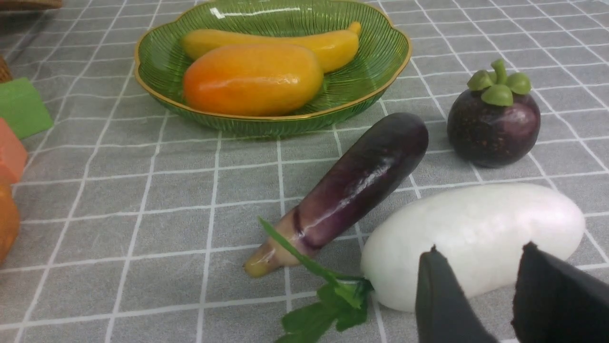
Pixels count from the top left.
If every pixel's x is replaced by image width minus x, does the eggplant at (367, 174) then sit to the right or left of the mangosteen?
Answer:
Right.
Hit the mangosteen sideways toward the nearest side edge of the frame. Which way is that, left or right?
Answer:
Right.
